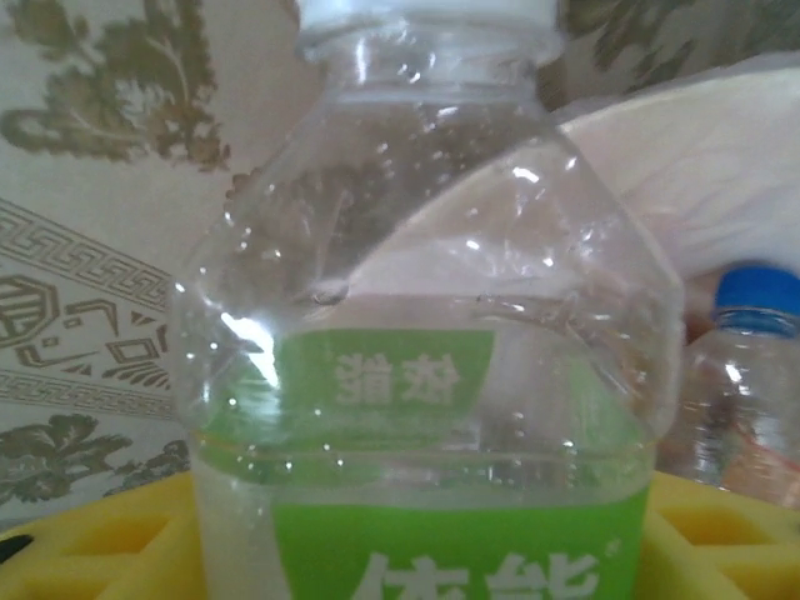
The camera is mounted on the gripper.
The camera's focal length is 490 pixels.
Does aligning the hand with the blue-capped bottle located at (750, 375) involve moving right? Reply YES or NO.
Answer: YES
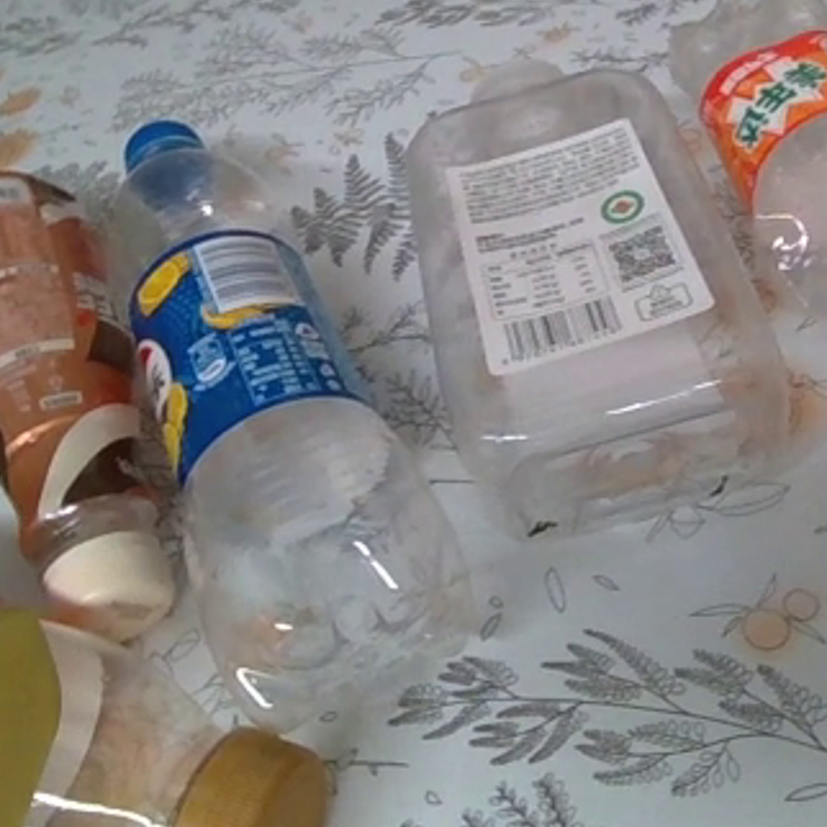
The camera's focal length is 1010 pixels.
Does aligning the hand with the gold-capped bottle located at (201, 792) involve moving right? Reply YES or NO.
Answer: NO
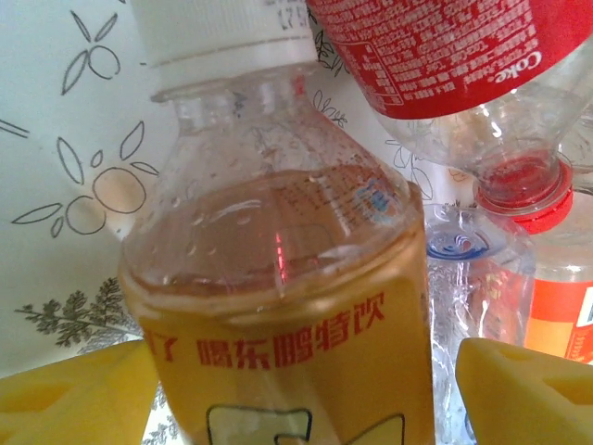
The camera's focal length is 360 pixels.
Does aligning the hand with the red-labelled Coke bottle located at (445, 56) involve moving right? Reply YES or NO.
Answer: YES
